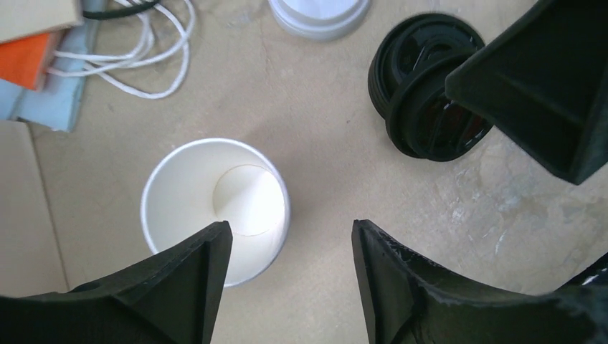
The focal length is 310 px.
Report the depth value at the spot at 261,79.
270 mm.
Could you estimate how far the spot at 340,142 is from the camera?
268 mm.
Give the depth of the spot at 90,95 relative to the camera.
275 mm.
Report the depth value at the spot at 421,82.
206 mm.
